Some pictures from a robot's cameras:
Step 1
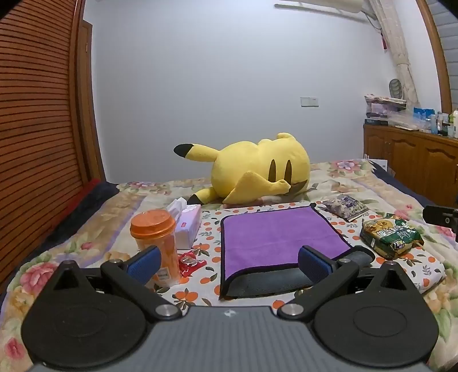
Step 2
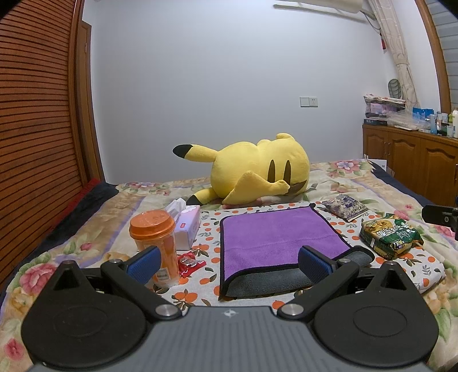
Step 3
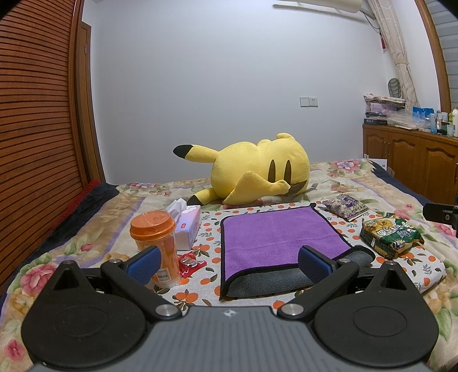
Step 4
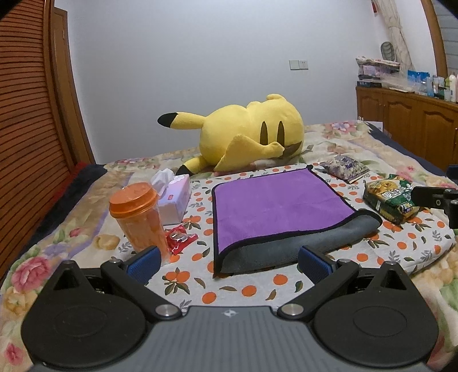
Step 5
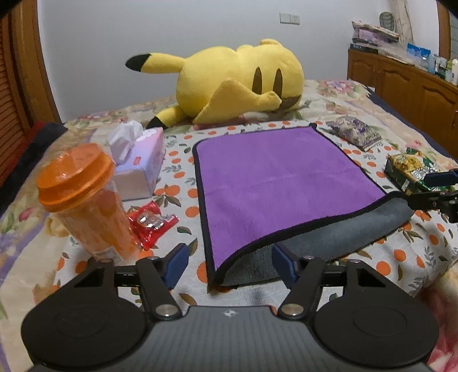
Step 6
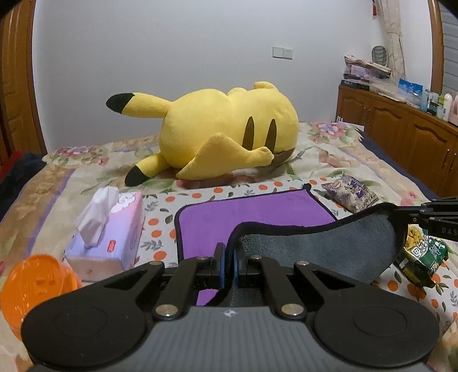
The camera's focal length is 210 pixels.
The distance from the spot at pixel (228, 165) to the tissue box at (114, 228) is 28.9 cm.
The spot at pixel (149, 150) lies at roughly 70.6 cm from the camera.
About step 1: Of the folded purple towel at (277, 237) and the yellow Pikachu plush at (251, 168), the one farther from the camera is the yellow Pikachu plush.
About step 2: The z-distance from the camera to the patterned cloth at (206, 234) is 56.5 cm.
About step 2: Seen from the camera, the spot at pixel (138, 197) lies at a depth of 88.9 cm.
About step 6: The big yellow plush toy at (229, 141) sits 43.5 cm from the camera.
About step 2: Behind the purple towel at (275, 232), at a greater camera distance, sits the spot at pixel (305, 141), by 127.4 cm.
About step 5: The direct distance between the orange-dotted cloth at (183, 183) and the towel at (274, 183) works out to 14.5 cm.
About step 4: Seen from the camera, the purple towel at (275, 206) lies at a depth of 45.8 cm.
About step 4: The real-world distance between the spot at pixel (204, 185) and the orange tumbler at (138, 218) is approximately 35.3 cm.
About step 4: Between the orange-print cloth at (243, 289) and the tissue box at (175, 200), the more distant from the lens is the tissue box.
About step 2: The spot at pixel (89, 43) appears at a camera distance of 129.8 cm.
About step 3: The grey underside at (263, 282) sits 33.4 cm from the camera.
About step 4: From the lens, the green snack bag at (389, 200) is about 34.3 cm away.
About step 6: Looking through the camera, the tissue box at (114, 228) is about 26.7 cm away.
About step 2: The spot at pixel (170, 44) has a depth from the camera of 146.2 cm.
